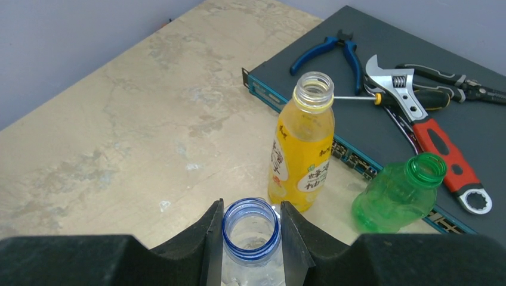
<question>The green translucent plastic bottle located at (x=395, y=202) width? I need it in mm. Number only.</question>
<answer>60</answer>
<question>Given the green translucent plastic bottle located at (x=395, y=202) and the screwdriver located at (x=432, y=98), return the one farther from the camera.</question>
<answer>screwdriver</answer>
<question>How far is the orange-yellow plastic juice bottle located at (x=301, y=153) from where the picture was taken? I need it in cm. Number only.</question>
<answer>23</answer>
